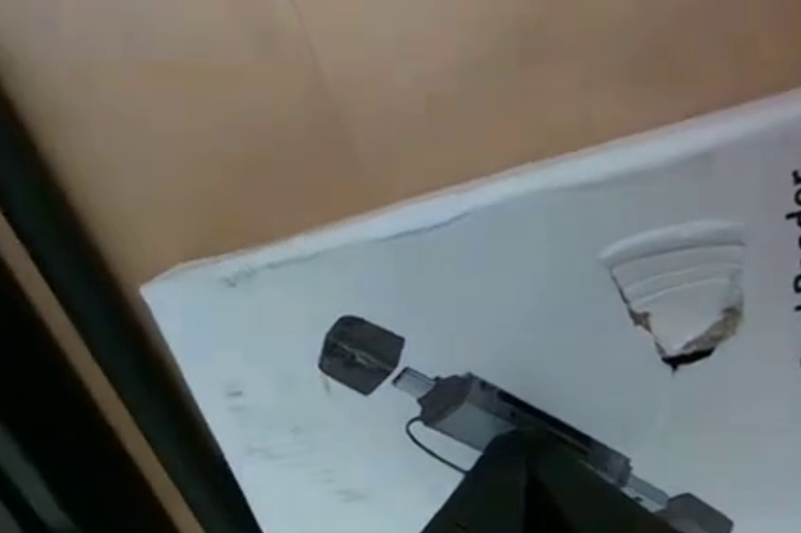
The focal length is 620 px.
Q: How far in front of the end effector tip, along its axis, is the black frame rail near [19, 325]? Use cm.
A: 1.4
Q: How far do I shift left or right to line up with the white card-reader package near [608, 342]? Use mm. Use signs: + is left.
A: -14
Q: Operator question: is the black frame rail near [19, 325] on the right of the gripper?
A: No
